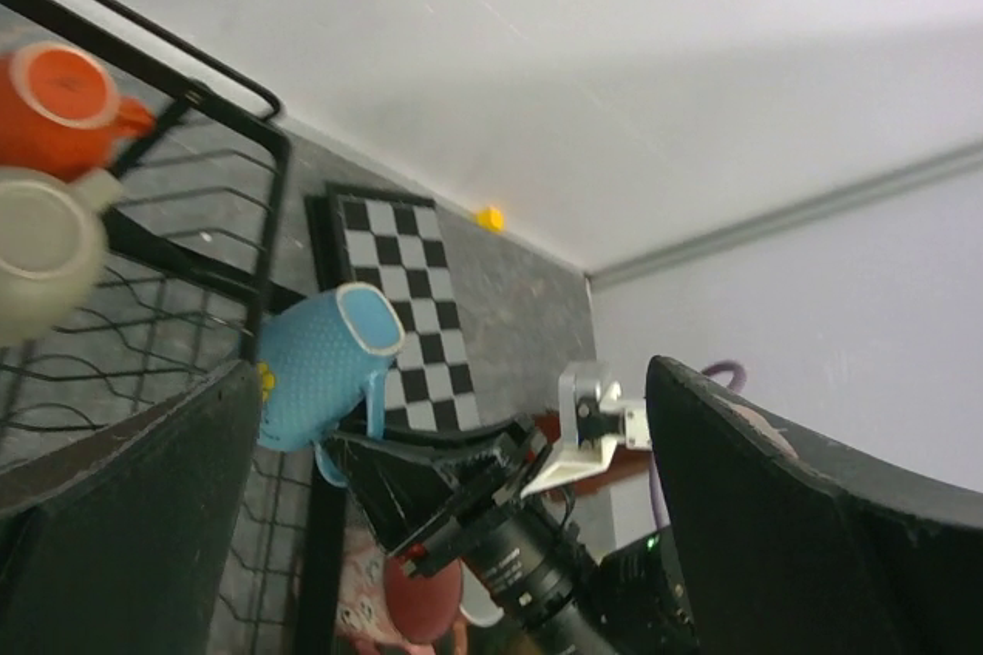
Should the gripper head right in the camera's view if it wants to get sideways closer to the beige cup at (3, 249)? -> no
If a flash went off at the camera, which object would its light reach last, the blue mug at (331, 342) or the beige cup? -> the blue mug
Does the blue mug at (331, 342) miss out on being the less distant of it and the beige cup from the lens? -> yes
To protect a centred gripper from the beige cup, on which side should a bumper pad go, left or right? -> left
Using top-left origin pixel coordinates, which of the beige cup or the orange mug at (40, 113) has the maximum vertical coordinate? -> the beige cup
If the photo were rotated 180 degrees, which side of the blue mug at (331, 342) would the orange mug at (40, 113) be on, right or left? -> right
